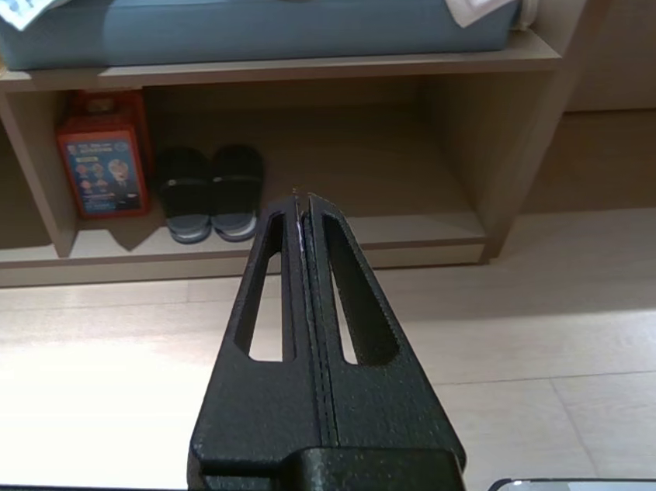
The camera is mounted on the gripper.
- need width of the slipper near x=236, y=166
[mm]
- Something like 96mm.
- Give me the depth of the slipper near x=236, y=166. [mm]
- Looks like 1061mm.
